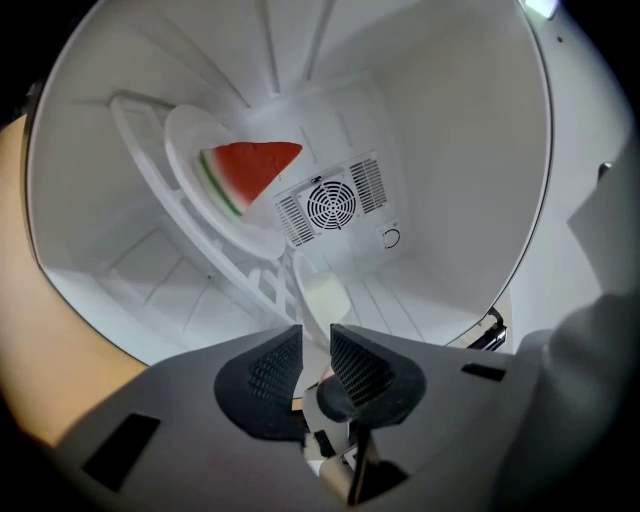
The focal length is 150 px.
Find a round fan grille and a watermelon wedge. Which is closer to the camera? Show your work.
Round fan grille: at (332, 201), depth ≈ 22.9 cm
Watermelon wedge: at (238, 171), depth ≈ 9.1 cm
Depths: 9.1 < 22.9
Closer: watermelon wedge
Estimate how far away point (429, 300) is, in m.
0.218
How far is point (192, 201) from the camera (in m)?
0.070
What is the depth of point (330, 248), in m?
0.289
